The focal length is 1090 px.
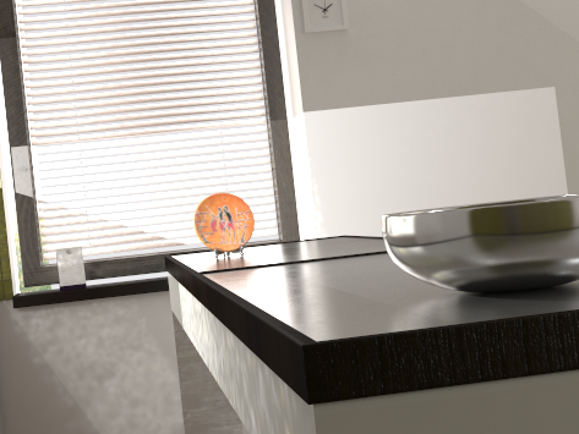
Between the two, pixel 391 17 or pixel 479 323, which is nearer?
pixel 479 323

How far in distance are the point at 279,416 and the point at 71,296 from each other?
10.8ft

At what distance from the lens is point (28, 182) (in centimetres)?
456

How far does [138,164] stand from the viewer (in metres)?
4.68

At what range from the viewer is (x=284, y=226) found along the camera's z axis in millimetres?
4730

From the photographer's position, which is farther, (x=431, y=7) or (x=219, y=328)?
(x=431, y=7)

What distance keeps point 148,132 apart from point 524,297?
142 inches

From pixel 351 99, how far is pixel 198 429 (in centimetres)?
152

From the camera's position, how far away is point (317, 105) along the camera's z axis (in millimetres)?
4487

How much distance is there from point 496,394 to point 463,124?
3.67m

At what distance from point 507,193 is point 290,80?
3.42 ft

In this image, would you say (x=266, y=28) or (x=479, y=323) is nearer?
(x=479, y=323)

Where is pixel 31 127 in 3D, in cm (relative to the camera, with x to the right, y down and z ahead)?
(-110, -38, 460)

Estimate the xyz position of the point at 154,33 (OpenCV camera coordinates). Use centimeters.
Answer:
(-58, -80, 469)

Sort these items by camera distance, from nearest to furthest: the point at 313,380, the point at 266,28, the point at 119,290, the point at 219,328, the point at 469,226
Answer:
the point at 313,380 → the point at 469,226 → the point at 219,328 → the point at 119,290 → the point at 266,28

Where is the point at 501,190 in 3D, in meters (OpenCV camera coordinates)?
(0.89, -0.11, 4.61)

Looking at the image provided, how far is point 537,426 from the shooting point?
1.00m

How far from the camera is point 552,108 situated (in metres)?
4.65

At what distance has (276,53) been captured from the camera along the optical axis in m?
4.73

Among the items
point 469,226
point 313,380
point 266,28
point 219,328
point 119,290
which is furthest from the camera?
point 266,28

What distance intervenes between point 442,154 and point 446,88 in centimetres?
28

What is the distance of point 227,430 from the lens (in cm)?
388

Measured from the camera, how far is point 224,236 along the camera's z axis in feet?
10.6
